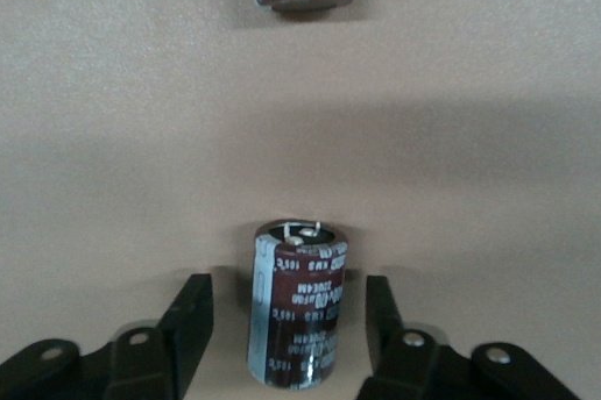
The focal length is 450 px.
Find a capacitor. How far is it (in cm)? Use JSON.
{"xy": [298, 307], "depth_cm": 13.5}
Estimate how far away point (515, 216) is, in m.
0.162
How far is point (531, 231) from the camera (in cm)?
16.2
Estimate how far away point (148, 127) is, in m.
0.156
